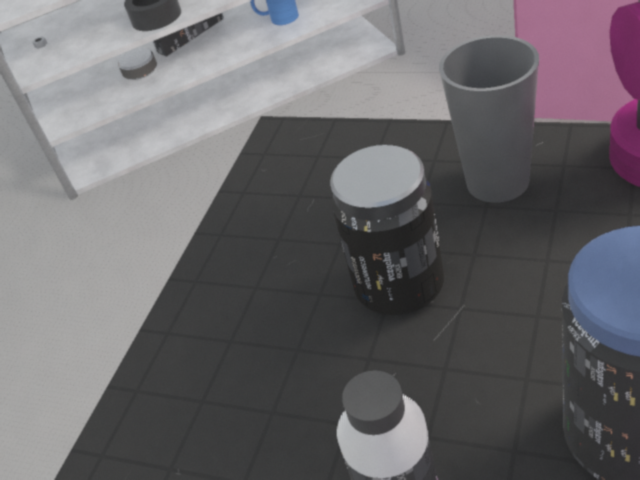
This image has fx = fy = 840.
**Question:** Determine the distance from the bottle @ (383, 431) to pixel (501, 133).
**Answer:** Approx. 26.0 centimeters

**Question:** distance the jar @ (388, 229) and the cup @ (492, 112)
**Answer:** Approx. 12.3 centimeters

**Question:** Work out whether the bottle @ (383, 431) or the jar @ (388, 229) is the more distant one.
**Answer:** The jar

**Question:** Taking pixel (376, 459) as the reference, how far behind it is pixel (501, 133) in depth?
**Answer:** Approx. 16.6 centimeters

